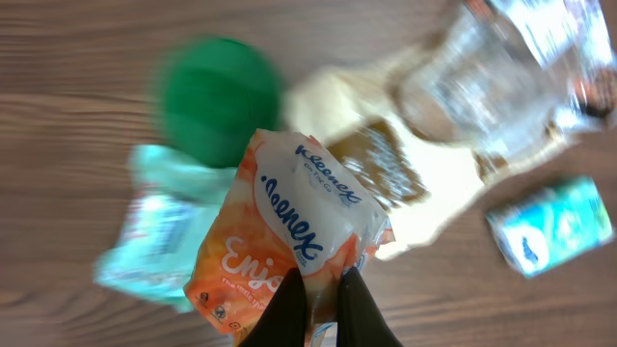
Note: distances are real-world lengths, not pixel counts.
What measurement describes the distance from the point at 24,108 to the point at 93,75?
0.192 ft

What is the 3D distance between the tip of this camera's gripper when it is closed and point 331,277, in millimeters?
21

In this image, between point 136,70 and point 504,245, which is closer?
point 136,70

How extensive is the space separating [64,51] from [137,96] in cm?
5.9

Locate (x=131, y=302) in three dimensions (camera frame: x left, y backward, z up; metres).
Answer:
(0.154, -0.267, -0.110)

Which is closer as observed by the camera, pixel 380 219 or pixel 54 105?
pixel 380 219

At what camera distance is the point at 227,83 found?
0.152 m

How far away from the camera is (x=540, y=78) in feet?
0.678

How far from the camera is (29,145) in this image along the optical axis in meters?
0.238

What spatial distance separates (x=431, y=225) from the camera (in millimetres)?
242

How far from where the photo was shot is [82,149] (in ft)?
0.786

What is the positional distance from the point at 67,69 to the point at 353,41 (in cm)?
21.2

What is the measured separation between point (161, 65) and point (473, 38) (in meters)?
0.219

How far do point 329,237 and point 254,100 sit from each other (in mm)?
96

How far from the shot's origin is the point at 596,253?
0.272m

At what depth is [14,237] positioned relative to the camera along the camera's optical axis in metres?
0.252

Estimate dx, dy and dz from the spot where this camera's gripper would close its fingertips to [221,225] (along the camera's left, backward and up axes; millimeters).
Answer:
(29, -10, 17)

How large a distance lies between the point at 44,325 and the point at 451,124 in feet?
1.215

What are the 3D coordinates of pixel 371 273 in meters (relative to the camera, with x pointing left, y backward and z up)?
(-0.053, -0.269, -0.085)

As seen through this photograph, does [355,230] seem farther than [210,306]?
No

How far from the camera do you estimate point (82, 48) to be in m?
0.225

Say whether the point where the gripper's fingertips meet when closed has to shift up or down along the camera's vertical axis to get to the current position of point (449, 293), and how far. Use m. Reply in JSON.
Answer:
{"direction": "down", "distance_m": 0.072}

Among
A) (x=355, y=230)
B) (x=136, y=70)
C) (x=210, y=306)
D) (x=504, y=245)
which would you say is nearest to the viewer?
(x=355, y=230)

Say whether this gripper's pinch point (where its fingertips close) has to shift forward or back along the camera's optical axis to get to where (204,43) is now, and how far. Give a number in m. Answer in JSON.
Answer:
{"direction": "forward", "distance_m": 0.053}

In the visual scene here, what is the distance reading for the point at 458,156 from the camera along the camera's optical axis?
0.724ft

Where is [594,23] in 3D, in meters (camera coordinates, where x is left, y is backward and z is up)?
(-0.189, -0.207, 0.100)

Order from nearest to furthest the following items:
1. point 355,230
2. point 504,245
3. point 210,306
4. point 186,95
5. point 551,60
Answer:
1. point 355,230
2. point 210,306
3. point 186,95
4. point 551,60
5. point 504,245
